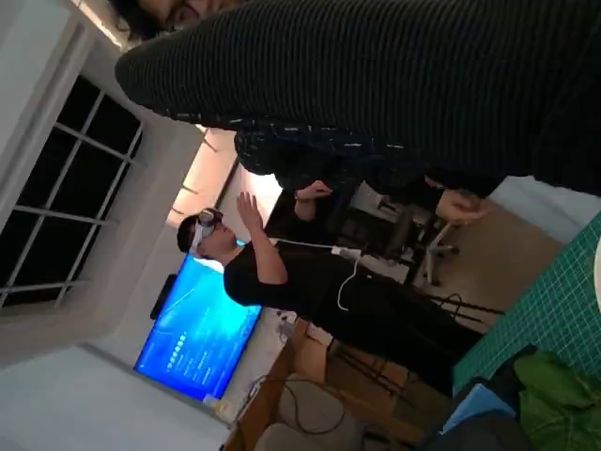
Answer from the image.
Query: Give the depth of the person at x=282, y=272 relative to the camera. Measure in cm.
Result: 121.8 centimetres
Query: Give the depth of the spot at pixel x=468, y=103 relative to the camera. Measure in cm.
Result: 6.5 centimetres
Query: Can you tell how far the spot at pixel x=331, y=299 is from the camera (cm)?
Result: 123.4 centimetres
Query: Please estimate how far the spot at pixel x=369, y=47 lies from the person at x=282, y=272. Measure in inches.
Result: 45.9 inches
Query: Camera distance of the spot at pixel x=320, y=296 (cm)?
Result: 123.2 centimetres
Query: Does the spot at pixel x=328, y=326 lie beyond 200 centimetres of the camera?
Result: no
